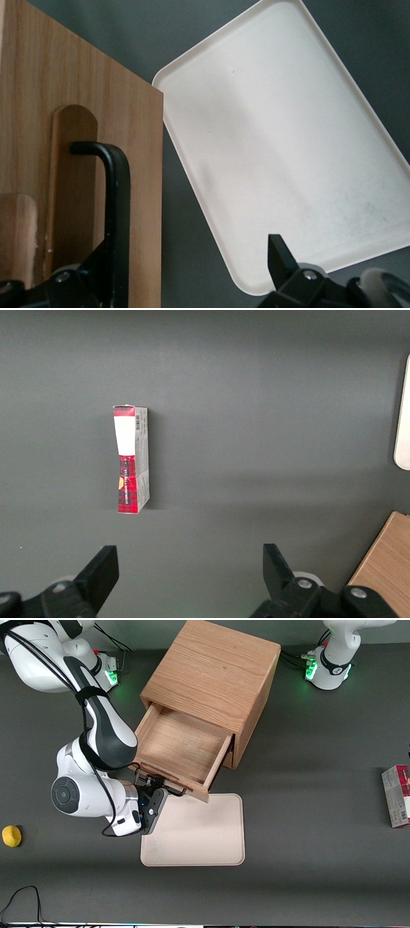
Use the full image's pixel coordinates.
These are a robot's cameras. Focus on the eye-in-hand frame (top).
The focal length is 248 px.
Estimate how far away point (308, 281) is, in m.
0.09
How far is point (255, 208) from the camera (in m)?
0.36
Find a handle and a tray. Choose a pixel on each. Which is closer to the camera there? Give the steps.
Handle: at (118, 192), depth ≈ 12.6 cm
Tray: at (282, 128), depth ≈ 35.7 cm
Comparison: 12.6 < 35.7
Answer: handle
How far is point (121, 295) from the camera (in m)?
0.12
